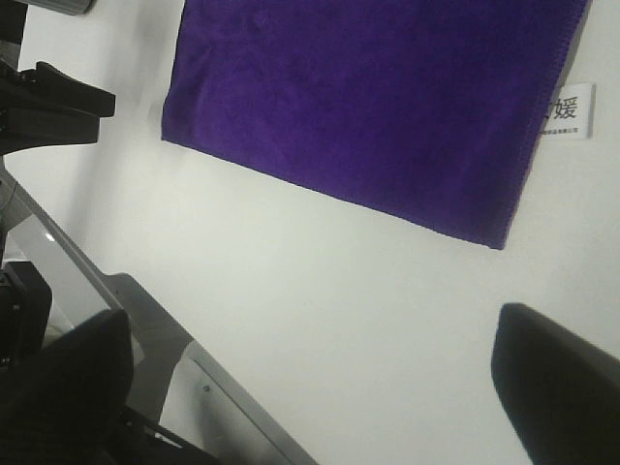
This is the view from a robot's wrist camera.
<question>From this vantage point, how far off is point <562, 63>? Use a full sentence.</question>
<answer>The z-distance from the camera to point <562, 63> is 20.5 cm.</answer>
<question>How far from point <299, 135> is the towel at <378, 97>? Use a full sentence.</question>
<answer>The distance of the towel at <378, 97> from point <299, 135> is about 5.9 cm.</answer>
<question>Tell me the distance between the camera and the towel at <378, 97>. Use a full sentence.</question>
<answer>The towel at <378, 97> appears at a camera distance of 26.8 cm.</answer>
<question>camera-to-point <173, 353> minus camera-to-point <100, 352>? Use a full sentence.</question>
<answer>Taking point <100, 352> as the reference, point <173, 353> is farther away by 29.0 cm.</answer>
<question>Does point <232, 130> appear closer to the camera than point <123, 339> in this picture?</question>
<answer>No.</answer>
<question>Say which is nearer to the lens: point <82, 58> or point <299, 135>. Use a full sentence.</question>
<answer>For point <82, 58> versus point <299, 135>, closer to the camera is point <299, 135>.</answer>
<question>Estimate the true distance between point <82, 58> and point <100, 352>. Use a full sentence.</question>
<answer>The Euclidean distance from point <82, 58> to point <100, 352> measures 48.4 cm.</answer>
